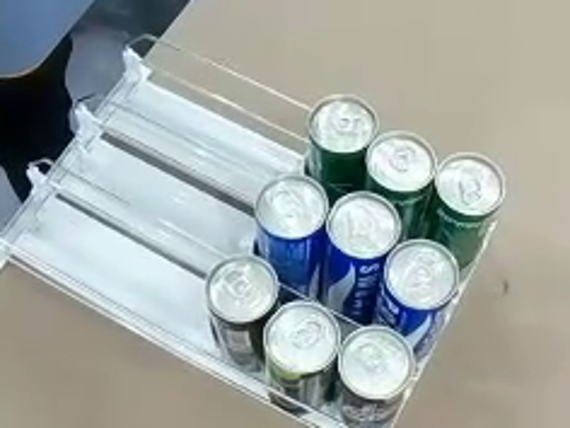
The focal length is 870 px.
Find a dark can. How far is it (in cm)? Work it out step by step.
Pixel: (242, 284)
Opposite edges: (208, 314), (271, 314)
Apparent span = 271 − 208 = 63 px
Physical span ≈ 4.3 cm
Distance from the camera = focal length × physical span ÷ apparent span = 870 × 4.3 ÷ 63 = 59.4 cm
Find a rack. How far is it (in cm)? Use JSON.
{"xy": [124, 223], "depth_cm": 74.9}
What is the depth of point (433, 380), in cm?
70.5
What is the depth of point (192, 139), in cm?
78.9
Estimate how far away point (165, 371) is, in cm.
69.9
